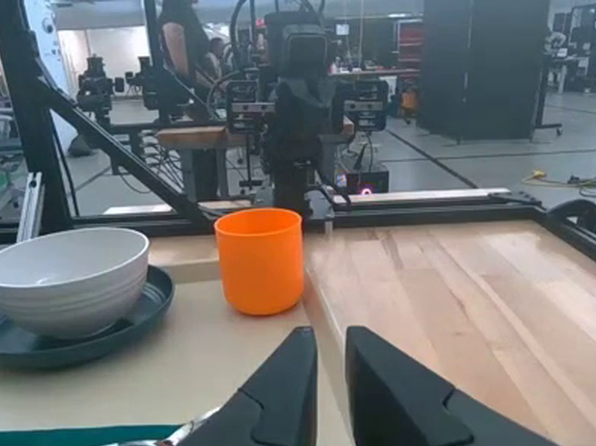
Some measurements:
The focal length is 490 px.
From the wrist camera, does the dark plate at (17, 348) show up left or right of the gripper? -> Left.
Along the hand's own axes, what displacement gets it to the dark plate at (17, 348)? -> 262 mm left, 170 mm down, 297 mm forward.
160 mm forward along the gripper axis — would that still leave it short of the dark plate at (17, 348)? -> Yes.
